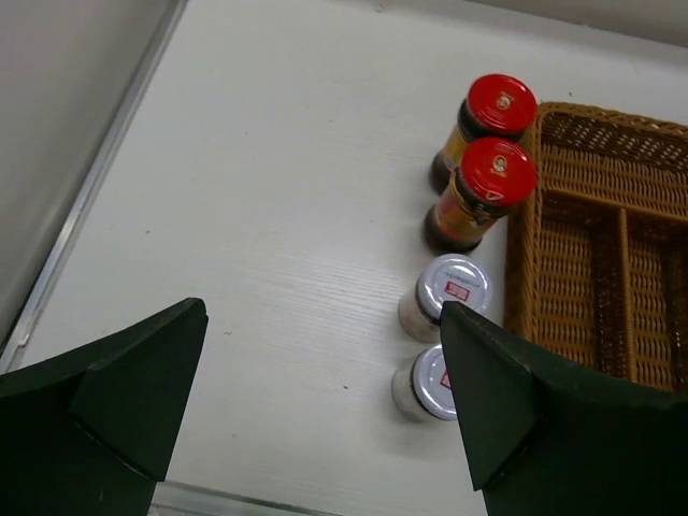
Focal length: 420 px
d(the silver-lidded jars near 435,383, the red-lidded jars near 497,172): 7.1 inches
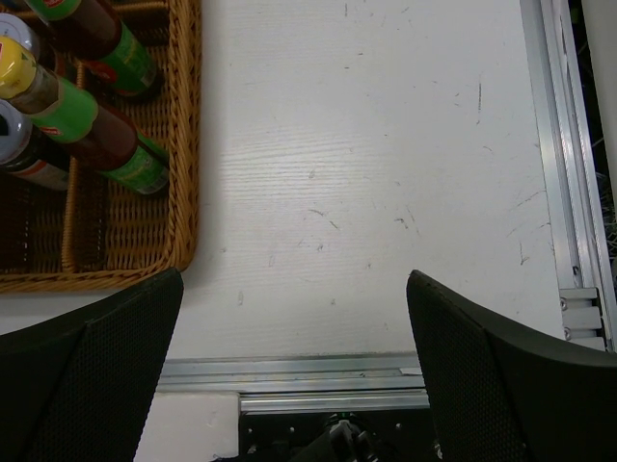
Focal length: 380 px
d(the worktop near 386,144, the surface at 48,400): 14.4 inches
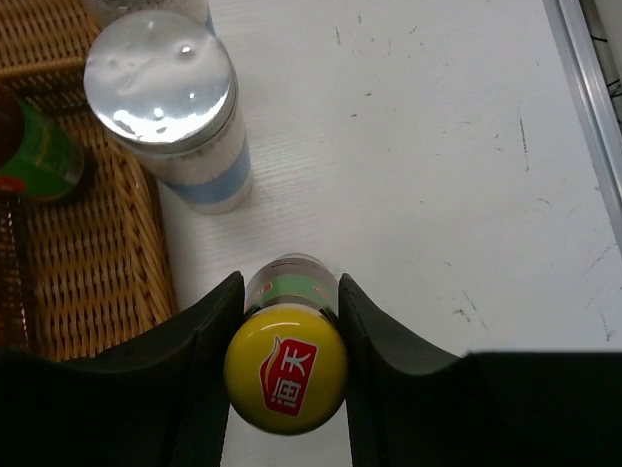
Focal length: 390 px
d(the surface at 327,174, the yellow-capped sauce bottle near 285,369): 8.9 inches
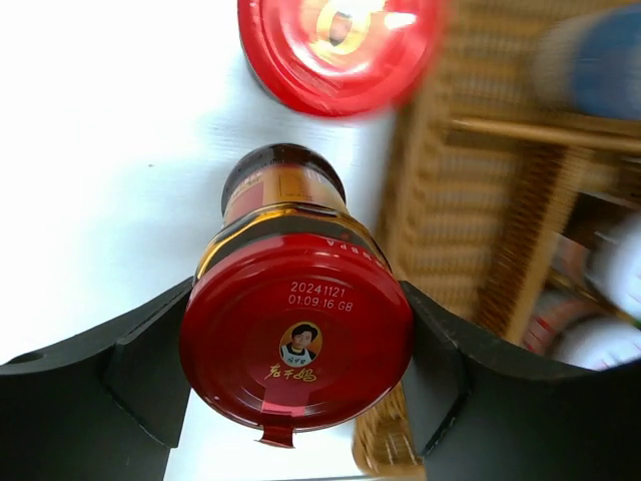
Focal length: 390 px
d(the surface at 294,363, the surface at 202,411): 1.0 inches
